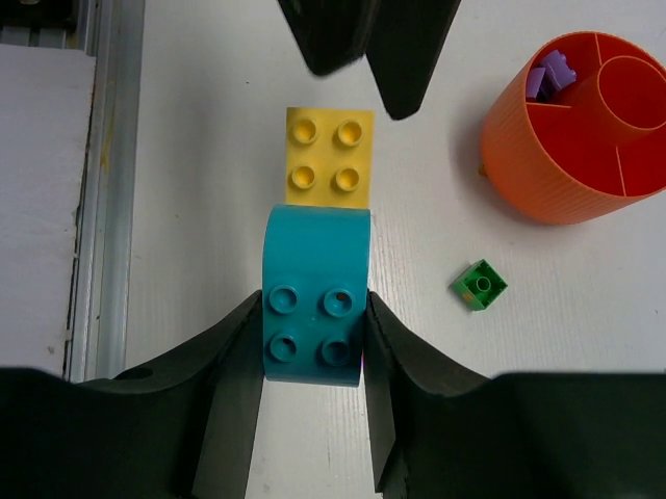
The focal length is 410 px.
Weighing the surface at (625,241) against the surface at (304,305) for camera distance, the nearer is the surface at (304,305).
In this image, the surface at (201,81) is behind the surface at (6,197) by roughly 0.052 metres.
Seen from the camera, the surface at (143,75) lies at a depth of 0.375 metres.
distance from the surface at (201,81) to the surface at (596,67) is roughly 0.344 metres
The distance from the camera to the surface at (596,67) is 0.330 metres.
The surface at (160,481) appears at a camera distance of 0.061 metres.
